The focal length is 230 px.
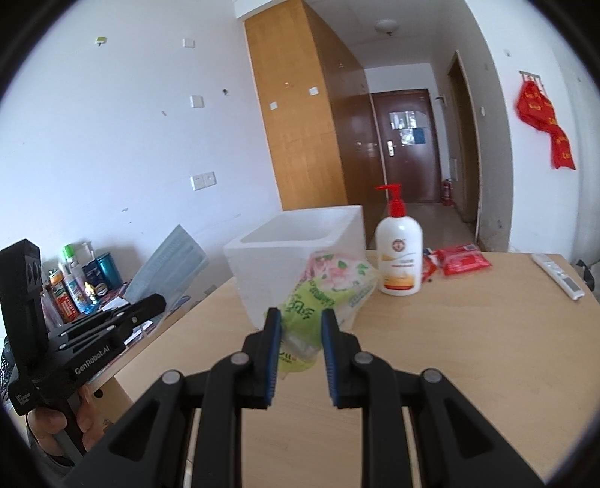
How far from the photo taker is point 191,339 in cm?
38.8

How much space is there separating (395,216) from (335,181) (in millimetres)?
1431

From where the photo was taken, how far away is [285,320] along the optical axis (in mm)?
127

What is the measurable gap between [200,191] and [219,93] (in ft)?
2.442

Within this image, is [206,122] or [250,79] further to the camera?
[250,79]

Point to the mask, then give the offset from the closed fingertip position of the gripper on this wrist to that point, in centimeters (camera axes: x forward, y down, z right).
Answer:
(169, 270), offset (6.0, -2.2, -12.4)

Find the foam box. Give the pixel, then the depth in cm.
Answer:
(296,252), 27.4 cm

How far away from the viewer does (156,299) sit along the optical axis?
0.177m

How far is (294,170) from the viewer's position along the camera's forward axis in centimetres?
177.2

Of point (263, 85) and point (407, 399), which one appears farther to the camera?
point (263, 85)

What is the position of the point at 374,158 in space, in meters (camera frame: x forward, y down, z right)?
(2.886, -1.344, 1.021)

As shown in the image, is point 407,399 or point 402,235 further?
point 402,235

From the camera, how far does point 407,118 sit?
3.073 metres

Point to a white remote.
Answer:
[559,276]

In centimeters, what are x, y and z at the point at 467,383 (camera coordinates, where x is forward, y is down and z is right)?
(19.3, 15.7, 20.4)

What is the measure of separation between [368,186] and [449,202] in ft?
6.170

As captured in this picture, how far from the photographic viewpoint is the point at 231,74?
127.9 cm

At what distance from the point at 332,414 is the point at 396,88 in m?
4.341

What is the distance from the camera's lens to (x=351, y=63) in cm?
214.9

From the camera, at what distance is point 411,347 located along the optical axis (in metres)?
0.280
